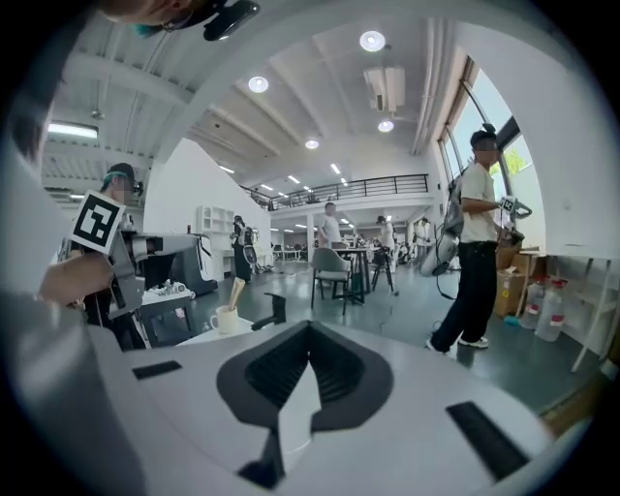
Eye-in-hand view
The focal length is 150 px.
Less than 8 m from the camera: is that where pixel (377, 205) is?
Yes.
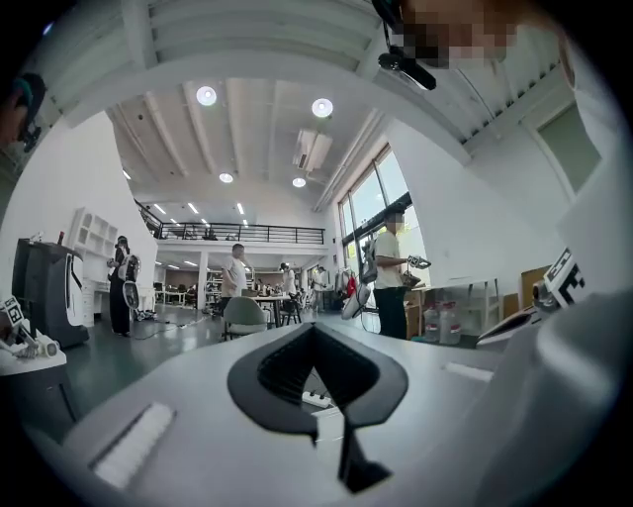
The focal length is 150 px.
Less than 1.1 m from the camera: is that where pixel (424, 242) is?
No.
